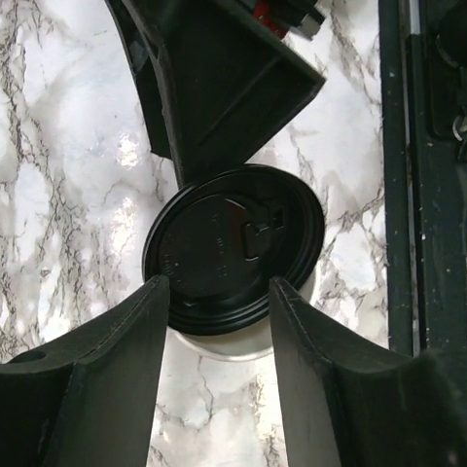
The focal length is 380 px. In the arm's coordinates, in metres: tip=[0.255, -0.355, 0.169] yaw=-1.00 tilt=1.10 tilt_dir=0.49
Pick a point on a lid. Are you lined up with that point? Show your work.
Lid: pixel (243, 228)
Going straight down, the gripper lands at: (211, 291)
Gap right in the picture ≈ 0.012 m
Gap up in the picture ≈ 0.026 m
Picture right, in the arm's axes = (cos(yaw), sin(yaw)) = (cos(-1.00), sin(-1.00)) = (0.540, -0.841)
Picture up, in the arm's axes = (-sin(yaw), cos(yaw)) = (0.841, 0.540)
Move = gap right * picture right + gap up * picture up = 0.012 * (0.540, -0.841) + 0.026 * (0.841, 0.540) = (0.028, 0.004) m
New position = tip + move = (0.255, -0.355) + (0.028, 0.004) = (0.283, -0.351) m
Distance to move = sqrt(0.028^2 + 0.004^2) = 0.028 m
Lined up (within 0.02 m)? 0.028 >= 0.02, so no
